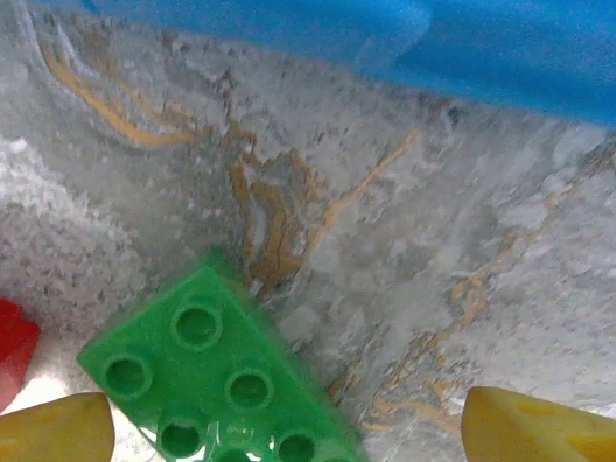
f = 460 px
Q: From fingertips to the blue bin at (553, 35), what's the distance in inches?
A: 3.1 inches
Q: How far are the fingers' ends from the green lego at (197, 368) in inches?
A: 0.9 inches
